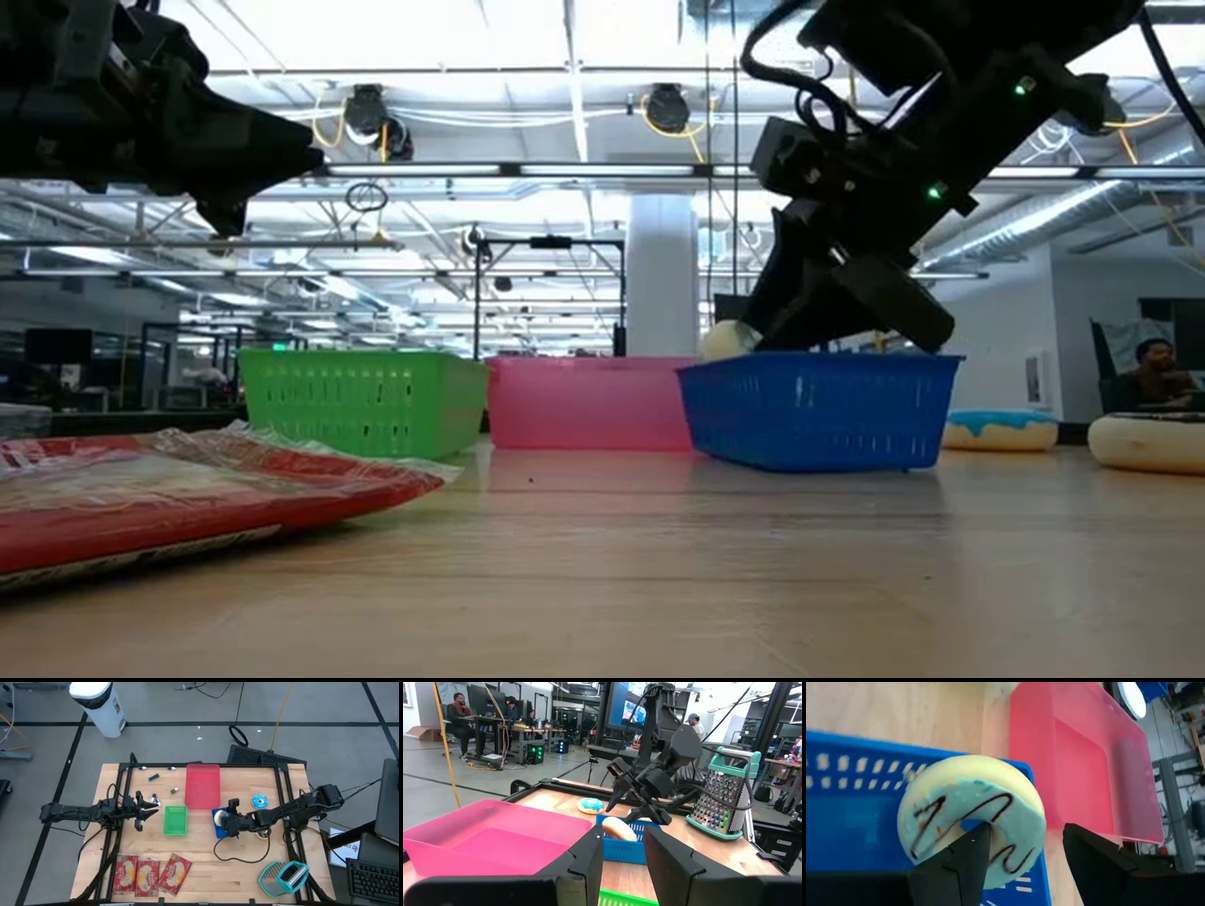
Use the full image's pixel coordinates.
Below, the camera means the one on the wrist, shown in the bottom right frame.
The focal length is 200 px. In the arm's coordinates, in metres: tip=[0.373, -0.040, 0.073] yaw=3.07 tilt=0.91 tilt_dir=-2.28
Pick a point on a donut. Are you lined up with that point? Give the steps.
Donut: at (972, 816)
Spot straight below the gripper: (1026, 829)
Gap right in the picture ≈ -0.028 m
Gap up in the picture ≈ 0.004 m
Picture right, in the arm's axes = (cos(yaw), sin(yaw)) = (cos(3.07), sin(3.07)) = (-0.997, 0.072)
Picture up, in the arm's axes = (-sin(yaw), cos(yaw)) = (-0.072, -0.997)
Move = gap right × picture right + gap up × picture up = -0.028 × (-0.997, 0.072) + 0.004 × (-0.072, -0.997) = (0.028, -0.006) m
Target = tip + move = (0.373, -0.040) + (0.028, -0.006) = (0.401, -0.046) m
Distance to move = √(0.028² + (-0.006)²) = 0.029 m
Lined up (within 0.02 m)? 0.029 ≥ 0.02, so no
